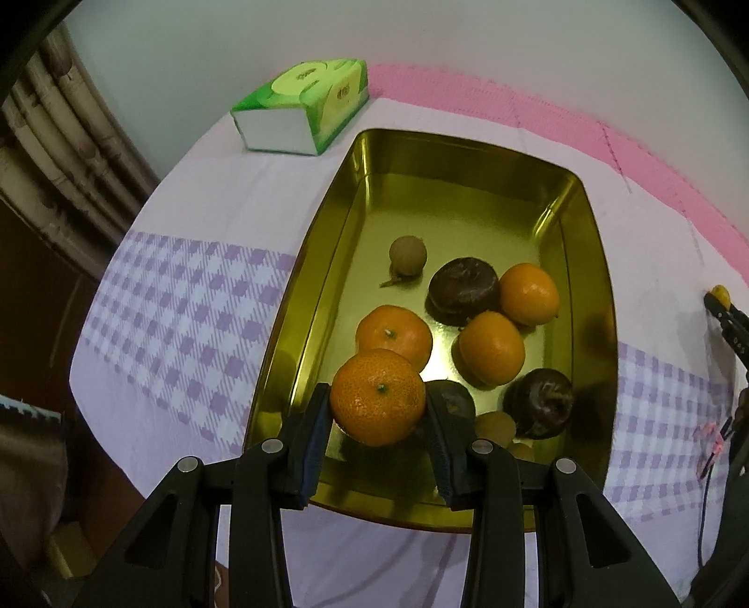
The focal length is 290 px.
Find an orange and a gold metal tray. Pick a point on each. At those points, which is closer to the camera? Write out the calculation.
Orange: at (378, 393), depth ~ 9.4 cm
Gold metal tray: at (497, 206), depth ~ 20.6 cm
Depths: 9.4 < 20.6
Answer: orange
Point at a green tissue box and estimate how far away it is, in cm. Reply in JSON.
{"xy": [297, 112], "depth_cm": 19.7}
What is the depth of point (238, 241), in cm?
20.5
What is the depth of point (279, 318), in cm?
13.0
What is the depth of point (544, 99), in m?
0.28
